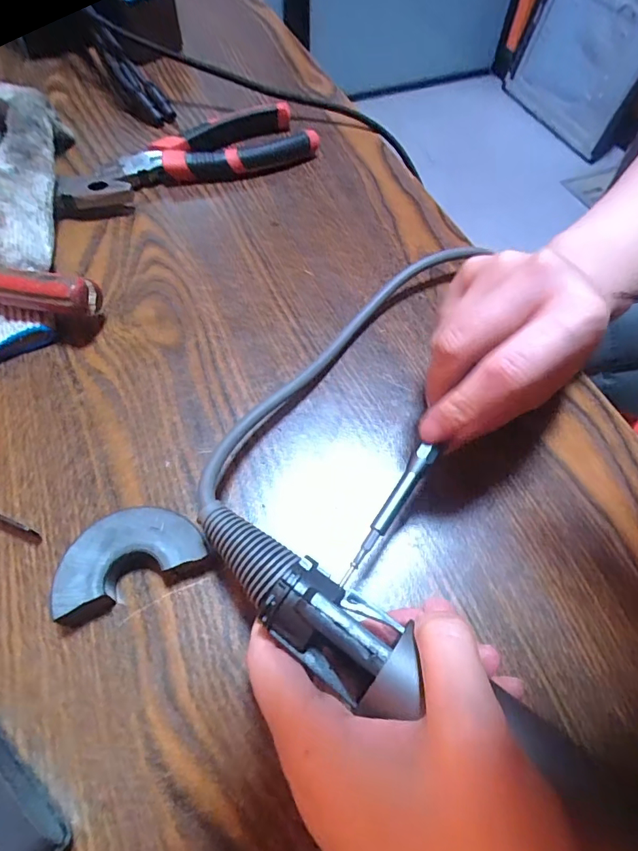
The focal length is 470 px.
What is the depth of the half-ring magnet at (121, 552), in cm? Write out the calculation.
Edge pixels: (49, 606), (198, 528)
Real size across the view ≈ 7.1 cm
Size in the image = √((198 − 49)² + (606 − 528)²) = 168 px
Distance = focal length × real size ÷ size in the image = 470 × 7.1 ÷ 168 = 19.9 cm
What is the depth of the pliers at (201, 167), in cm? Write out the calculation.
Edge pixels: (54, 201), (314, 130)
Real size across the view ≈ 19.2 cm
Size in the image = √((314 − 54)² + (201 − 130)²) = 270 px
Distance = focal length × real size ÷ size in the image = 470 × 19.2 ÷ 270 = 33.4 cm
